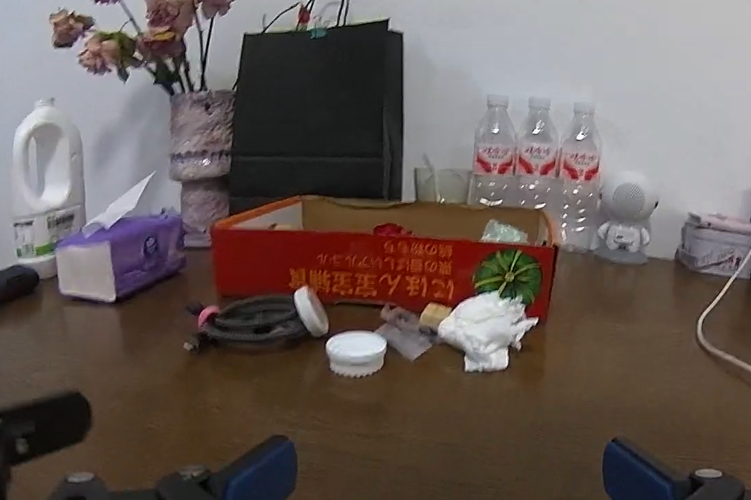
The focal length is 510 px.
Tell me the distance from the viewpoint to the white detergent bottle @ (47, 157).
approximately 50.2 centimetres
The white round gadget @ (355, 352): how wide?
approximately 3.8 centimetres
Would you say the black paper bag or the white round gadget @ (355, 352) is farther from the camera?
the black paper bag
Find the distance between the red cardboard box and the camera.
approximately 43.7 centimetres
